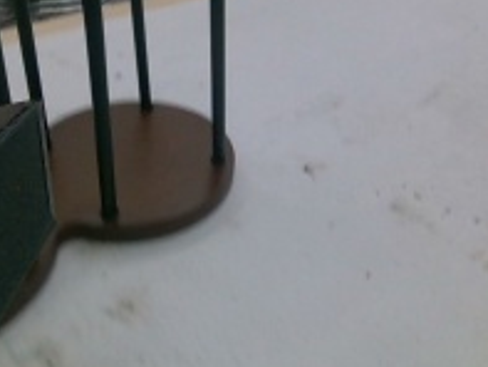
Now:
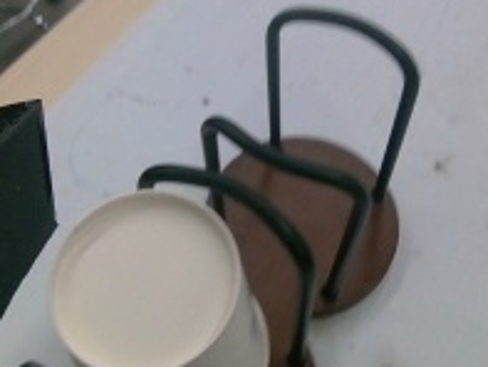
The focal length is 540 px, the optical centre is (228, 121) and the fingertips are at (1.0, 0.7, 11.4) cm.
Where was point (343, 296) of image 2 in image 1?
[123, 223]
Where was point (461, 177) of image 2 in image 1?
[327, 182]
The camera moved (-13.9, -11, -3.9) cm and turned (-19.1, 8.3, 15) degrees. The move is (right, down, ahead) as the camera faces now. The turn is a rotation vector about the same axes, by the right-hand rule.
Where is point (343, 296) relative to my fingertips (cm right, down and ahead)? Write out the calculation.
Match in image 1: (123, 223)
Lens distortion: small
Corrected for the turn = (123, 223) rotated by (19.1, -8.3, -15) degrees = (49, 78)
Parallax in x = 49 - 343 = -294 px
Pixels from centre = 49 - 228 = -179 px
Depth = (focal length * move right - pixels from centre * move ahead) / parallax = (540 * (-13.9) - (-179) * (-3.9)) / (-294) = (-7506 - 698.1) / (-294) = -8204.1 / (-294) = 27.9 cm
Right of the camera = (x - centre x) * depth / focal length = (343 - 228) * 27.9 / 540 = 5.9 cm
Down from the camera = (y - centre y) * depth / focal length = (296 - 121) * 27.9 / 540 = 9.0 cm
Offset = (right, down, depth) - fingertips = (5.9, 9.0, 27.9) - (1.0, 0.7, 11.4) = (4.9, 8.3, 16.5) cm
Would the fingertips close on that exact spot? no
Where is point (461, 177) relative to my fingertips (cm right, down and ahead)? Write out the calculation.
Match in image 1: (327, 182)
Lens distortion: small
Corrected for the turn = (327, 182) rotated by (19.1, -8.3, -15) degrees = (238, -16)
Parallax in x = 238 - 461 = -223 px
Pixels from centre = 238 - 228 = 10 px
Depth = (focal length * move right - pixels from centre * move ahead) / parallax = (540 * (-13.9) - 10 * (-3.9)) / (-223) = (-7506 - (-39)) / (-223) = -7467 / (-223) = 33.5 cm
Right of the camera = (x - centre x) * depth / focal length = (461 - 228) * 33.5 / 540 = 14.5 cm
Down from the camera = (y - centre y) * depth / focal length = (177 - 121) * 33.5 / 540 = 3.5 cm
Offset = (right, down, depth) - fingertips = (14.5, 3.5, 33.5) - (1.0, 0.7, 11.4) = (13.5, 2.8, 22.1) cm
Would the fingertips close on that exact spot? no
